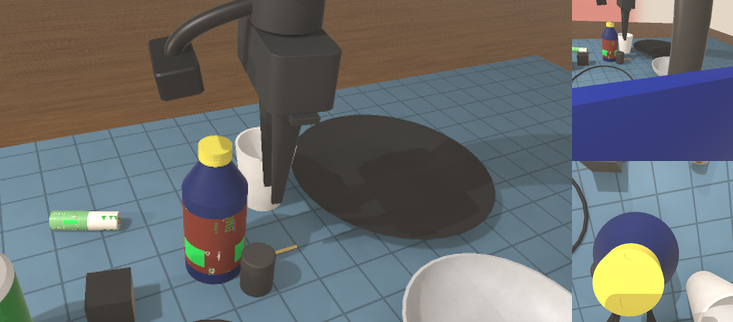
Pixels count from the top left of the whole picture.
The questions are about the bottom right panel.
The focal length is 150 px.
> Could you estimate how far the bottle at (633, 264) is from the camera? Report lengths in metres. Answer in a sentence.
From where the picture was taken, the bottle at (633, 264) is about 0.062 m away.
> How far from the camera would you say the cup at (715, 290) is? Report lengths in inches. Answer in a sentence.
Looking through the camera, the cup at (715, 290) is about 6.0 in away.
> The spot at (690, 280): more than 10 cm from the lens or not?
yes
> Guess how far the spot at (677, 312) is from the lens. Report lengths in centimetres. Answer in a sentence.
The spot at (677, 312) is at a depth of 23.2 cm.
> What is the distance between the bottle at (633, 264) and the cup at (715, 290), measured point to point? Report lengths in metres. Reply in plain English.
Straight-line distance, the bottle at (633, 264) to the cup at (715, 290): 0.121 m.
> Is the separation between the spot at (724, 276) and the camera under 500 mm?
yes
